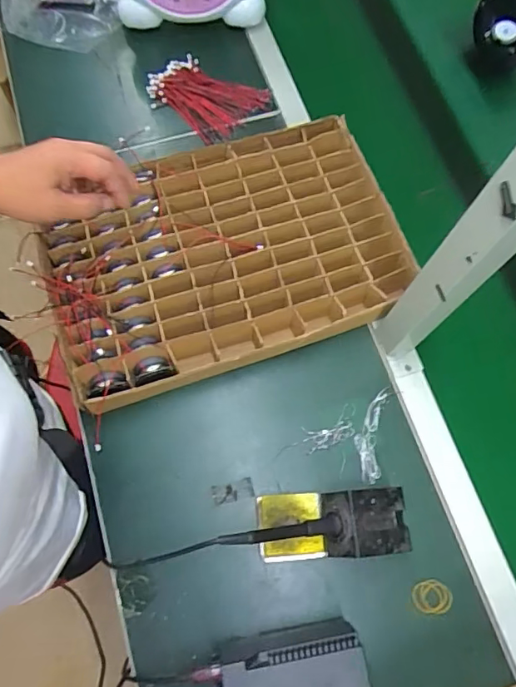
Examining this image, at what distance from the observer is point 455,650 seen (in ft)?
1.88

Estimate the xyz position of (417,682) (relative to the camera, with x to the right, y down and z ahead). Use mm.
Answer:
(177, 377, 556)

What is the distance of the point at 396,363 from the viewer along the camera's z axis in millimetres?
659

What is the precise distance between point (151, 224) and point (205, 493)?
1.144 ft

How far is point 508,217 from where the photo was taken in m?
0.37

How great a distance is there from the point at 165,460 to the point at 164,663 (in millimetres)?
216

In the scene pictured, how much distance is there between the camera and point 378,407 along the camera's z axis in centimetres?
63.9

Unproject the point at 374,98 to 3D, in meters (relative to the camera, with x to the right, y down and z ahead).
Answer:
(0.328, -0.688, 1.403)

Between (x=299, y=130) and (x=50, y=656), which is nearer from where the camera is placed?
(x=299, y=130)

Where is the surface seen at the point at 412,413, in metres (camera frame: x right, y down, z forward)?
(0.199, 0.091, 0.646)

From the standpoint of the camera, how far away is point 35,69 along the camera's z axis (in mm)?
833

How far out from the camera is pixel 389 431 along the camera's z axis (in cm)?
63.5

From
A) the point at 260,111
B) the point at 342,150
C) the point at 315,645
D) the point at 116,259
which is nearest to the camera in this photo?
the point at 315,645

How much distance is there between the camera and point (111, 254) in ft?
2.08

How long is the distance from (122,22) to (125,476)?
2.293 feet

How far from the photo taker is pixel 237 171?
26.88 inches

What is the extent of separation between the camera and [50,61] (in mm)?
810

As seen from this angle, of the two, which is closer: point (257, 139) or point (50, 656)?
point (257, 139)

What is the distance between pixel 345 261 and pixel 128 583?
1.535 ft

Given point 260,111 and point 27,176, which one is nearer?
point 27,176

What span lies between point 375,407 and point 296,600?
247mm

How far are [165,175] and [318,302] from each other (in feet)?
0.89

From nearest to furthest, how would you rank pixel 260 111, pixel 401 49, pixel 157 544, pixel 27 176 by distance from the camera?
pixel 27 176, pixel 157 544, pixel 260 111, pixel 401 49
